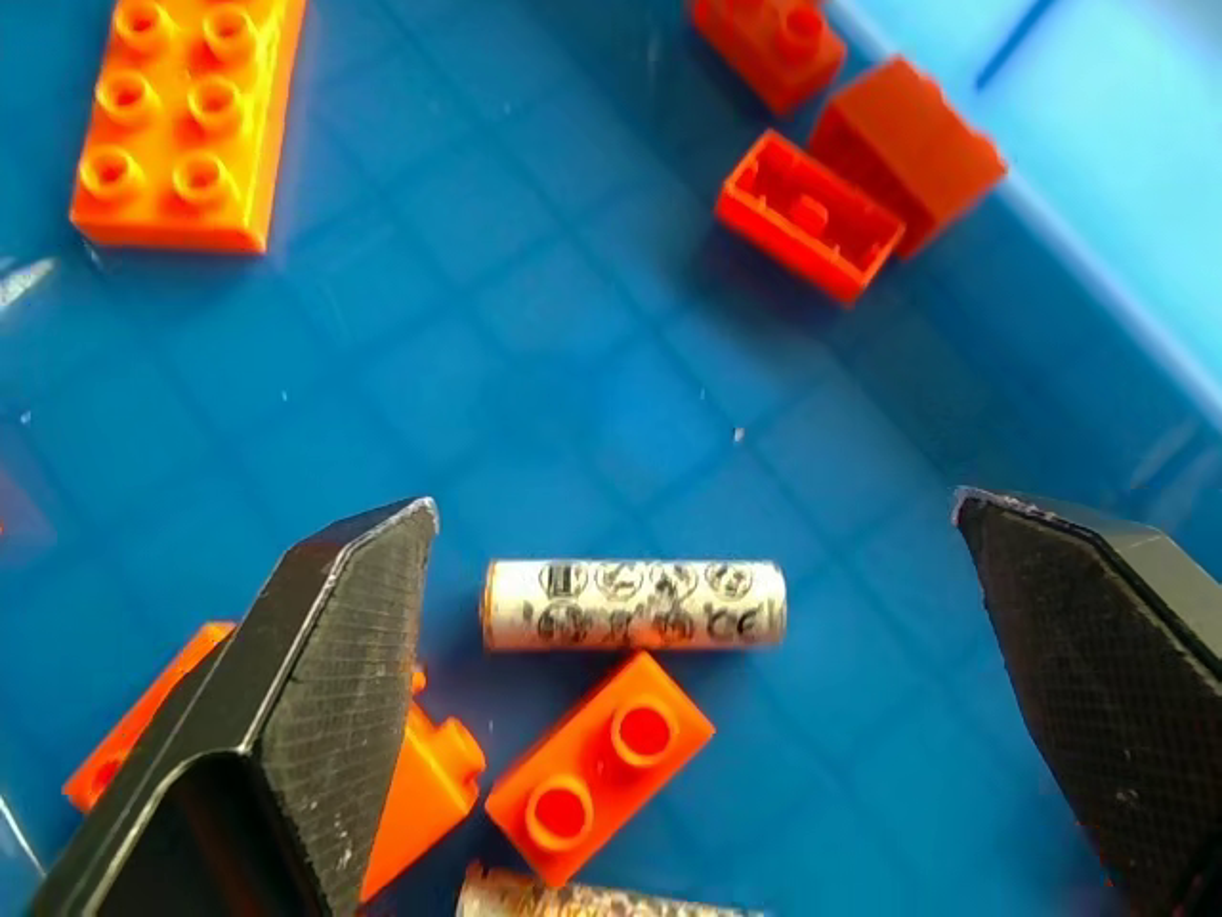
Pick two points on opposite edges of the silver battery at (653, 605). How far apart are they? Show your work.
Physical span ≈ 4.7 cm
Edge pixels: (482, 605), (787, 605)
Span in the image = 787 - 482 = 305 px
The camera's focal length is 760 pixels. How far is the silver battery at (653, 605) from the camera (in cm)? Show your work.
Distance = focal length × physical span / span in the image = 760 × 4.7 / 305 = 11.7 cm
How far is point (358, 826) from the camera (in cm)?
7.1
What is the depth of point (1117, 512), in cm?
13.6
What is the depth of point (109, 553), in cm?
12.4
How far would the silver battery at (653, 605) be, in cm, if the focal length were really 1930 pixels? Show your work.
Distance = focal length × physical span / span in the image = 1930 × 4.7 / 305 = 29.7 cm
